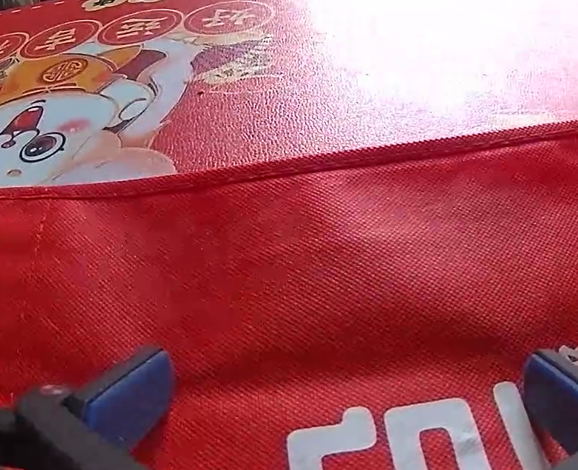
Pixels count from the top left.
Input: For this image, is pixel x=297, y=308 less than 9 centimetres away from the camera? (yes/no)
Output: No.
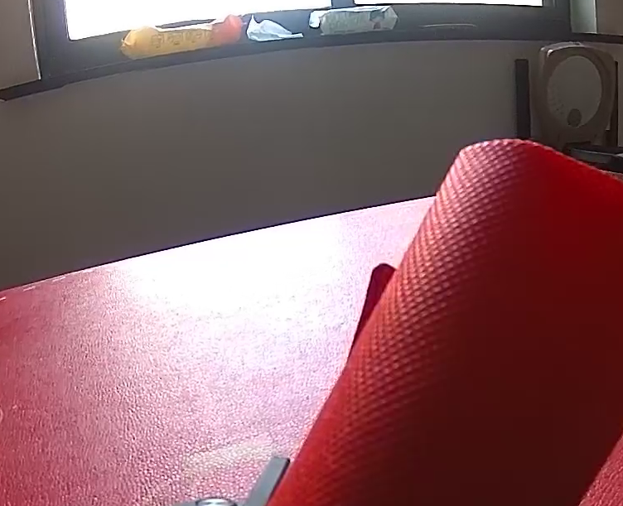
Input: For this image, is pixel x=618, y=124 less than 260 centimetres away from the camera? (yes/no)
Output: Yes.
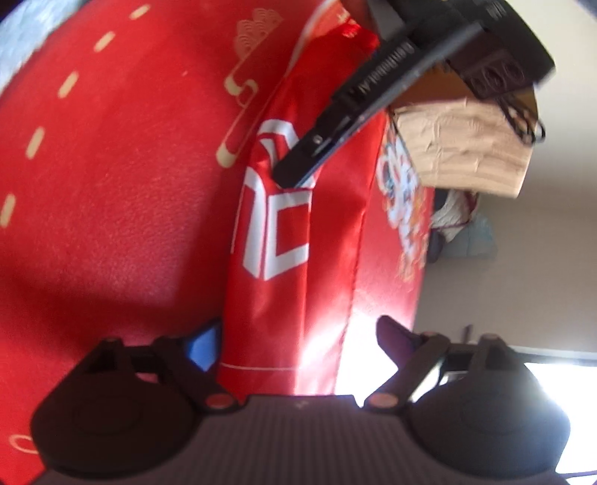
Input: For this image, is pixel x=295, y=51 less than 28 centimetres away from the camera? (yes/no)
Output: Yes.
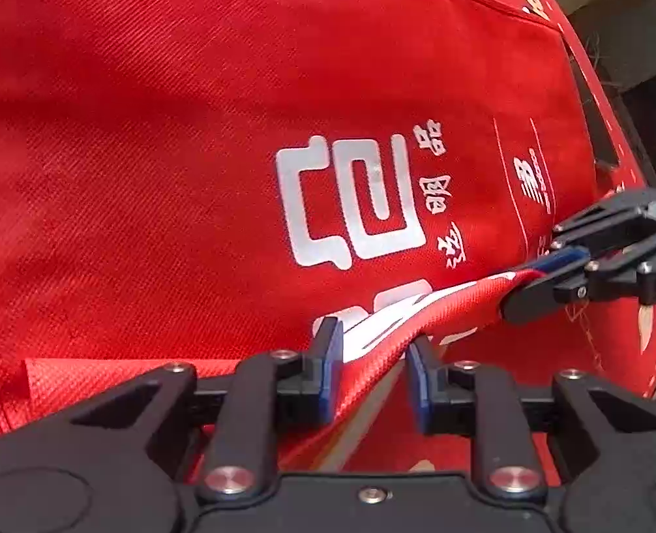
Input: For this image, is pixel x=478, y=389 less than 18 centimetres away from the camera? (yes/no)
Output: Yes.
